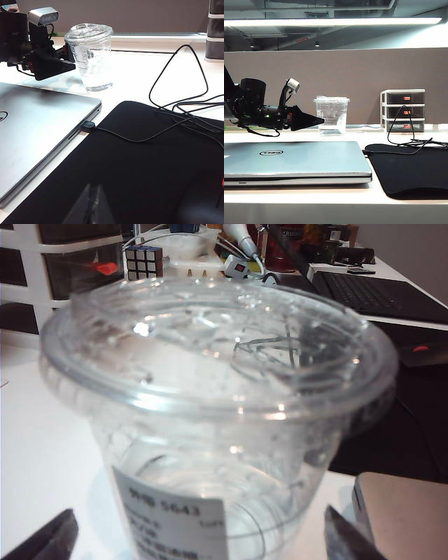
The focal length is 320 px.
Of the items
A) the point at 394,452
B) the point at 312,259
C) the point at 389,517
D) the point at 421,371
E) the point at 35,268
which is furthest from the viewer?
the point at 312,259

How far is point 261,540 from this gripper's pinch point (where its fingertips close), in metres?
0.087

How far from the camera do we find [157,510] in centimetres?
8.0

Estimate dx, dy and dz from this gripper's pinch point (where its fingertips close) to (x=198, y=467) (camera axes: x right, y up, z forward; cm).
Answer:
(-1.2, -1.1, 11.5)

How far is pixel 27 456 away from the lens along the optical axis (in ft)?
0.678

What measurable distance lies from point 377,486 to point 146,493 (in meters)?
0.145

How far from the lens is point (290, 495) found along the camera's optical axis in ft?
0.642

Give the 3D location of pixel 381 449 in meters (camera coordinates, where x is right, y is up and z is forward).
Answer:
(0.109, -0.041, 0.230)

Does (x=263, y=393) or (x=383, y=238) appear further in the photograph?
(x=383, y=238)

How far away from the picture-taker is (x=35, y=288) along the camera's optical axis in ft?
0.994

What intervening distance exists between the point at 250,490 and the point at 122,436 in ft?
0.332

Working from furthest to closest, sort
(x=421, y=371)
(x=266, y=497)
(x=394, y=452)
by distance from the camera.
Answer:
(x=421, y=371)
(x=394, y=452)
(x=266, y=497)

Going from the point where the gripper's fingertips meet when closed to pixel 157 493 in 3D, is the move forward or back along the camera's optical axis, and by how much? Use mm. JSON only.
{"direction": "back", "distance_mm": 18}

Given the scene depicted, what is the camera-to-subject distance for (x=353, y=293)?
614mm

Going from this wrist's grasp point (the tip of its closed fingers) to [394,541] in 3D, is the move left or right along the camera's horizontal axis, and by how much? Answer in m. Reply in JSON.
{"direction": "right", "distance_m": 0.086}

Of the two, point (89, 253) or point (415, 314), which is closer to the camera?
point (89, 253)

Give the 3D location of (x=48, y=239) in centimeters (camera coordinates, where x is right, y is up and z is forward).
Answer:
(-16.1, 13.6, 28.2)

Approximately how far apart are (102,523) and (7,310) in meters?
0.280

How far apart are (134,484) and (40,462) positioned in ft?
0.519

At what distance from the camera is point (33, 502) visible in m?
0.177

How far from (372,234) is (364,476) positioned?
1801 mm

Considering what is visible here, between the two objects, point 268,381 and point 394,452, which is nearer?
point 394,452

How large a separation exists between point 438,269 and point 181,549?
2.042 metres

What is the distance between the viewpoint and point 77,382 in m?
0.286

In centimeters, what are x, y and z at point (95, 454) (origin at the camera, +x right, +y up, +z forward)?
(-9.0, -4.1, 21.3)

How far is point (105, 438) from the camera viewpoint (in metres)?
0.228

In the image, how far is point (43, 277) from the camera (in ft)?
0.967
